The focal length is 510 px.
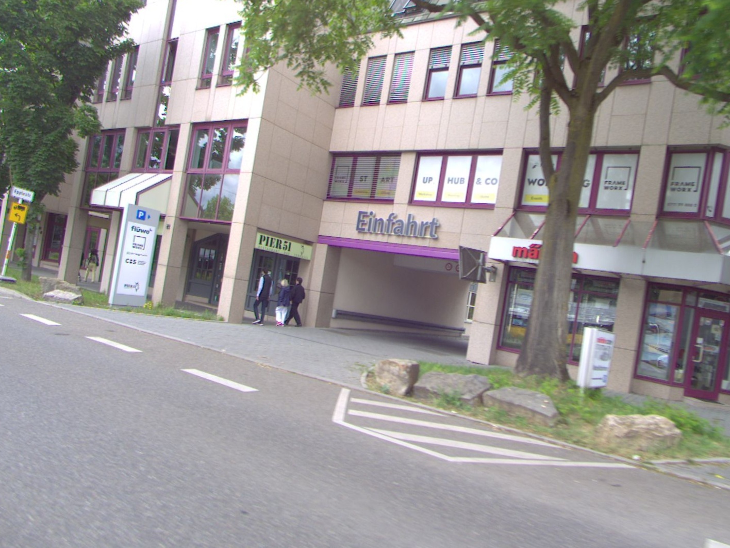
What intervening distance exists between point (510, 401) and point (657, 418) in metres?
1.93

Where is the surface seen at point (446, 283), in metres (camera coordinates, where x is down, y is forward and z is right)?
(0.44, 25.83, 4.18)

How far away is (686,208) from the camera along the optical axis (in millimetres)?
11835

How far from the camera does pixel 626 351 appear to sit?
12.0 m

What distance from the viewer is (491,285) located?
14.4m

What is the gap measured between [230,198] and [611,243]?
11724 mm

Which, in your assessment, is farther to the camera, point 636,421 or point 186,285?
point 186,285

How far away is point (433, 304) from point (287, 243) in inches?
384

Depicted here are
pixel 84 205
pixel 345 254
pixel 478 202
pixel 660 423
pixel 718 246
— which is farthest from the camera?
pixel 84 205

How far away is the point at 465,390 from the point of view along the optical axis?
7584 mm

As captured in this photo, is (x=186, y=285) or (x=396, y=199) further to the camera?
(x=186, y=285)

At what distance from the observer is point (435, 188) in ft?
53.6

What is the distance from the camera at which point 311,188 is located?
18470mm

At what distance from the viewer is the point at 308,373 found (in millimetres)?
8736

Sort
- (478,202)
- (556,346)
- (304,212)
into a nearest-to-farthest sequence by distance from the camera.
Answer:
(556,346)
(478,202)
(304,212)

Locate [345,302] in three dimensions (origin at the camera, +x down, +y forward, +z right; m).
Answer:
(1.07, 19.91, -0.73)

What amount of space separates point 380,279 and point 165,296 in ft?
26.8

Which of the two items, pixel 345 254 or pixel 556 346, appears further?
pixel 345 254

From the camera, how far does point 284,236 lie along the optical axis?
1848cm

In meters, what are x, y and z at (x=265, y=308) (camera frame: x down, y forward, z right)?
(1.11, 17.22, -3.26)

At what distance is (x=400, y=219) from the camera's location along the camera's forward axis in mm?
16856

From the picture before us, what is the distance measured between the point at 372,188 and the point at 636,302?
30.8ft

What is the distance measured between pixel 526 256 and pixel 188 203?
1272 centimetres
